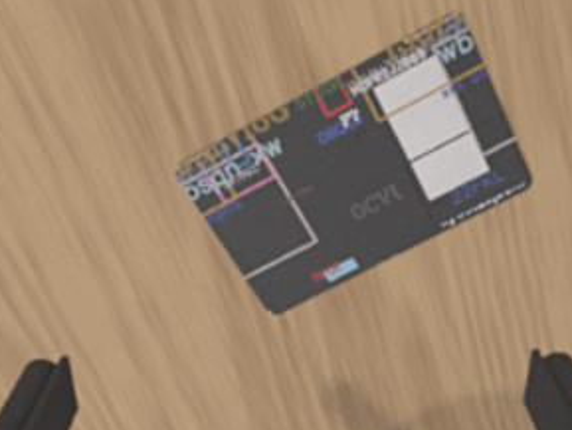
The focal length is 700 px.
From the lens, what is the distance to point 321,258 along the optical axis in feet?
0.67

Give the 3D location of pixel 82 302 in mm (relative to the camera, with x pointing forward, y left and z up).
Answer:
(209, 59, -26)

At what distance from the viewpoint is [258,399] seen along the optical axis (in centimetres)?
22.3

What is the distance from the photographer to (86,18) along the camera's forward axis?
0.589 ft

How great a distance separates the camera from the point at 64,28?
18.0cm

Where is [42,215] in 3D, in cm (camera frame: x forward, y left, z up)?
(19.9, 6.6, 0.0)

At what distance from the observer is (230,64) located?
0.18 metres

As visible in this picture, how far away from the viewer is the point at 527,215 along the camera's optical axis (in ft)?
0.66

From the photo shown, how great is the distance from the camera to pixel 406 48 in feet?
0.59

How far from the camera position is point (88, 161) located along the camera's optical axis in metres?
0.19

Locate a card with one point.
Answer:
(359, 167)
